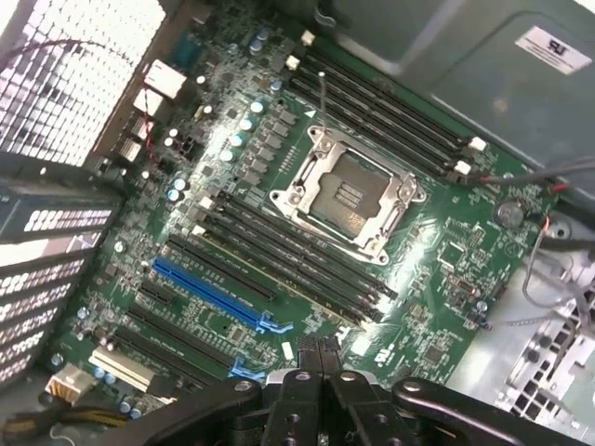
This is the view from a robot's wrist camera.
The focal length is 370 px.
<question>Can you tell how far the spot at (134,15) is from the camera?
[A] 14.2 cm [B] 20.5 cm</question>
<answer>[B]</answer>
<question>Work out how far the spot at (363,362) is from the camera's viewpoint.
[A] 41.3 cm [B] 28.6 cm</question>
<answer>[B]</answer>
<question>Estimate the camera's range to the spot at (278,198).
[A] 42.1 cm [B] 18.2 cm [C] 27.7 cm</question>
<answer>[C]</answer>
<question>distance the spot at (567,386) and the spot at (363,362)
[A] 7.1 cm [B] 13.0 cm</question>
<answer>[B]</answer>
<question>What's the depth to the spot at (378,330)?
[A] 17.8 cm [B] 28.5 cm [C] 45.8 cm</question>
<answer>[B]</answer>
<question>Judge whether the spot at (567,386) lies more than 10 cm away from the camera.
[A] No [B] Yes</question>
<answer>[B]</answer>
